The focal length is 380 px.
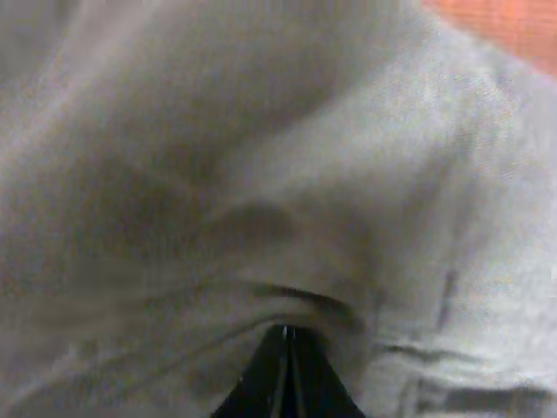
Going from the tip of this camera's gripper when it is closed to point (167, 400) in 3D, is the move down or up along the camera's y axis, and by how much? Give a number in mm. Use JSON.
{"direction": "down", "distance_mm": 20}

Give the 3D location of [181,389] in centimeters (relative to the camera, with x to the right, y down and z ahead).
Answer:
(-2.8, 5.2, 10.8)

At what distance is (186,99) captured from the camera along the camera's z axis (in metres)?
0.119

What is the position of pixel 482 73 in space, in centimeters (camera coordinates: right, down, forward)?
(6.0, -4.0, 10.9)

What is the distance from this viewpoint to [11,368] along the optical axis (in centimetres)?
11.2

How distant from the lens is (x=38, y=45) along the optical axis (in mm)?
126

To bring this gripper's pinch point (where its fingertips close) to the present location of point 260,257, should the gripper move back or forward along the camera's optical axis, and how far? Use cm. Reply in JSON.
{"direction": "forward", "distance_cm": 2.0}

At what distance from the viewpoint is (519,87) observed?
108 millimetres

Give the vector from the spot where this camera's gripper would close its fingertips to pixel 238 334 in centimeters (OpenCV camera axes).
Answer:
(-1.4, 0.2, 1.5)

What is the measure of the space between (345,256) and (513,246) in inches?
1.95

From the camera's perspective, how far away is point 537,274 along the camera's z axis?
0.108 m

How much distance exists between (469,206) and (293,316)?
0.202 ft

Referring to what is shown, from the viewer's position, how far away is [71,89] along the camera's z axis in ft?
0.398

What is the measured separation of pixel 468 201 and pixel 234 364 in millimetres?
83

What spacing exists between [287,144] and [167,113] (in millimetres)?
39

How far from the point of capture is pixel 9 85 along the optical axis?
126 millimetres

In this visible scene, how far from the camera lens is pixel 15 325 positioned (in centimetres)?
11.4

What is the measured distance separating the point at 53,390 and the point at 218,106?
0.097 m

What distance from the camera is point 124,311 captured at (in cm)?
11.4

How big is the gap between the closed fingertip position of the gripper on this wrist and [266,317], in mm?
17

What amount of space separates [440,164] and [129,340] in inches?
4.17

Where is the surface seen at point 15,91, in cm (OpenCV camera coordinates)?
(-8.7, -3.9, 12.6)
